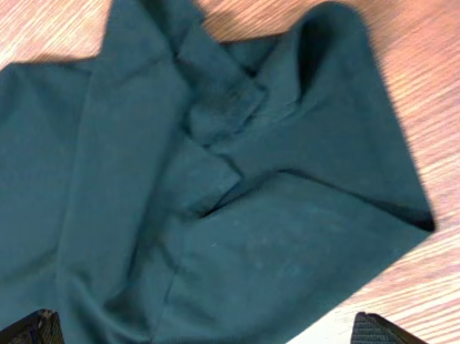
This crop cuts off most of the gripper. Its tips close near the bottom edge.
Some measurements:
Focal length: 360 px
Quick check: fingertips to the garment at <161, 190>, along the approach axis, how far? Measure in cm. Approximately 20.8 centimetres.
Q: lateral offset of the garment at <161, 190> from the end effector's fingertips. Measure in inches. 1.6 inches to the left.
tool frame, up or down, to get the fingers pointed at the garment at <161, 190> Down.
